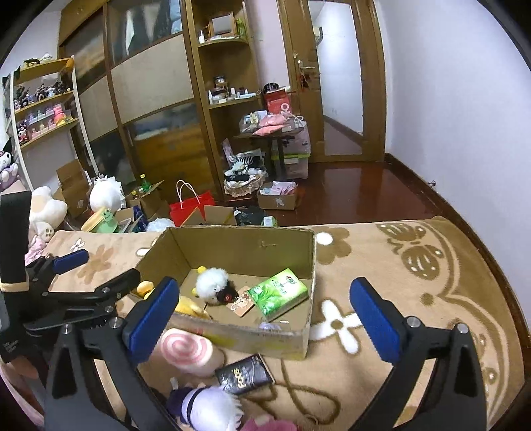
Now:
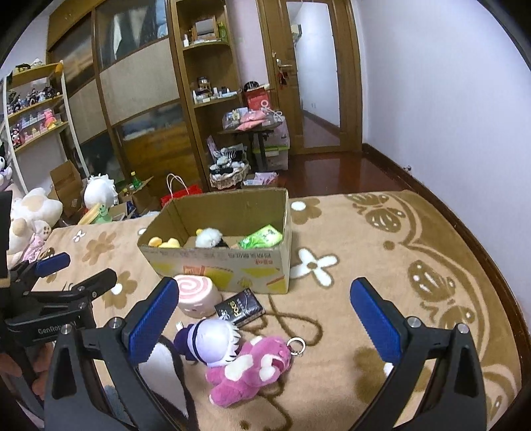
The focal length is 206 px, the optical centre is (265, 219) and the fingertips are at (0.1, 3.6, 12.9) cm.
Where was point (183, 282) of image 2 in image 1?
[176, 340]
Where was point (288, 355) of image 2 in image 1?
out of view
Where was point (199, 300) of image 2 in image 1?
[196, 368]
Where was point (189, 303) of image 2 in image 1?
[184, 369]
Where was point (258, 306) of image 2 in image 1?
[266, 377]
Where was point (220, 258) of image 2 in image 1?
[224, 318]
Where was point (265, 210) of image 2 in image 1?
[285, 252]
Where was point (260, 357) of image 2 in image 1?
out of view
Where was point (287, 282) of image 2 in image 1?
[305, 347]
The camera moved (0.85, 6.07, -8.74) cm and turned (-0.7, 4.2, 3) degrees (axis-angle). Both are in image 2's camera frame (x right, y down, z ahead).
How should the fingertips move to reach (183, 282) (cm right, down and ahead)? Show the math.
Match in image 1: (176, 340)
Lens distortion: too large to triangulate
Depth by eye ≈ 29.6 cm
Right of the camera ≈ -13.0 cm
Down from the camera ≈ 9.9 cm
From the fingertips = (right, down, depth) − fingertips = (-13.0, 9.9, 29.6) − (0.1, 3.6, 12.9) = (-13.1, 6.3, 16.7) cm
Between the fingers? no
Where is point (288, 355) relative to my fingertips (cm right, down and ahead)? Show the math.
Match in image 1: out of view, so can't triangulate
Depth by eye ≈ 20.4 cm
Right of the camera ≈ 2.8 cm
Down from the camera ≈ 16.1 cm
From the fingertips = (right, down, depth) − fingertips = (2.8, 16.1, 20.4) − (0.1, 3.6, 12.9) = (2.7, 12.5, 7.5) cm
Between the fingers? no
